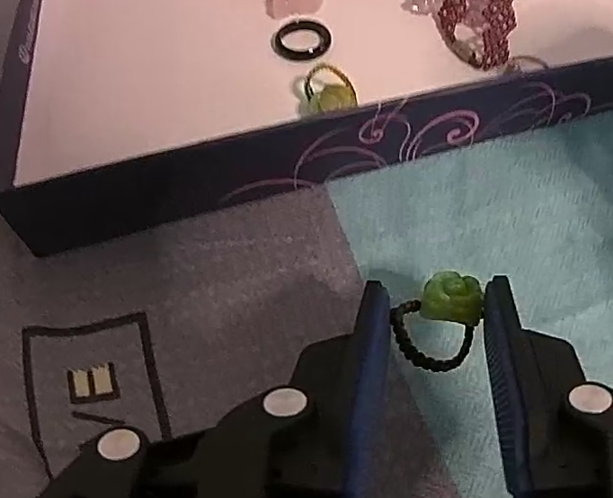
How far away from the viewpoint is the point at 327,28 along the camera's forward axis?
0.673 feet

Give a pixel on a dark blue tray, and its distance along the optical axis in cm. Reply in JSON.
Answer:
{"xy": [279, 160], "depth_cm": 15.6}

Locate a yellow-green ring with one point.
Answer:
(328, 93)

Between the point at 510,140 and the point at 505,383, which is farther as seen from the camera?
the point at 510,140

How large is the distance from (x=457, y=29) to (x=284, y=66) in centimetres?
7.2

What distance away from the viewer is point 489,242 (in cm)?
16.0

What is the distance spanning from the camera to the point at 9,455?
0.13 metres

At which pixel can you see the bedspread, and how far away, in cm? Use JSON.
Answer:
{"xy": [608, 295], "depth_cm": 14.7}

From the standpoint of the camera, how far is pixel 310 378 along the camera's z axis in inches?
3.80

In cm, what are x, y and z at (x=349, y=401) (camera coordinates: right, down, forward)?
(0.6, 2.5, 8.7)

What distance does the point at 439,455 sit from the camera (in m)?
0.13

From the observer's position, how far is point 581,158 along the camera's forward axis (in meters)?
0.17

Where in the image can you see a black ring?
[302,42]

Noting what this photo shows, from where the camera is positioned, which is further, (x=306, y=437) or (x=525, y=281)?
(x=525, y=281)

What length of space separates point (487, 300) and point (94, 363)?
106 millimetres

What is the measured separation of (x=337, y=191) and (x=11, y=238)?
0.364 ft

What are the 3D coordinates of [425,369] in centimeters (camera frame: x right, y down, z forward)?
(2.9, 3.1, 13.7)

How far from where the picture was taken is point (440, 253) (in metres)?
0.16

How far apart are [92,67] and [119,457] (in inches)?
6.82

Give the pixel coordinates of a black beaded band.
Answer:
[450, 299]

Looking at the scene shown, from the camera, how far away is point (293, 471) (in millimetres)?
77

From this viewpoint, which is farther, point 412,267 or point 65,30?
point 65,30
